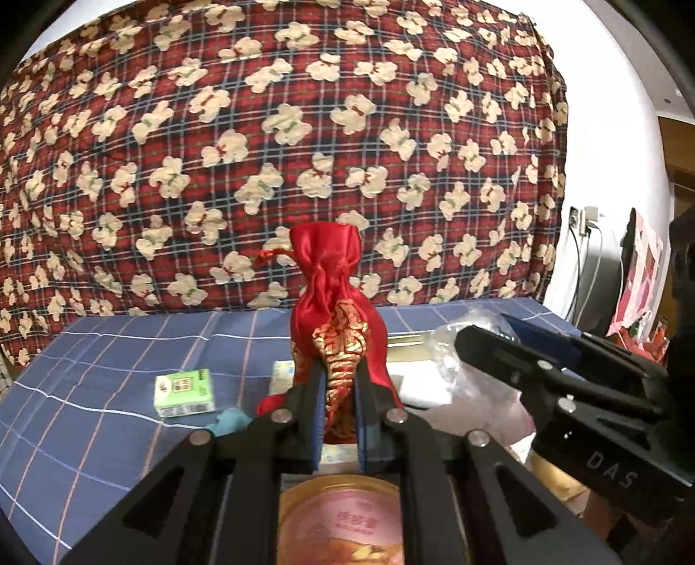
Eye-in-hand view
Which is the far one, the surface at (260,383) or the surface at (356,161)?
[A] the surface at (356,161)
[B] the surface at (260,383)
A
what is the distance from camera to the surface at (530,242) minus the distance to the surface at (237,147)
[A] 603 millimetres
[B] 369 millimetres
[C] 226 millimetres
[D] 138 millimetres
C
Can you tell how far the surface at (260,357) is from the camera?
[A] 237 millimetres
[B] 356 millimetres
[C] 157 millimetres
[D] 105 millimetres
B
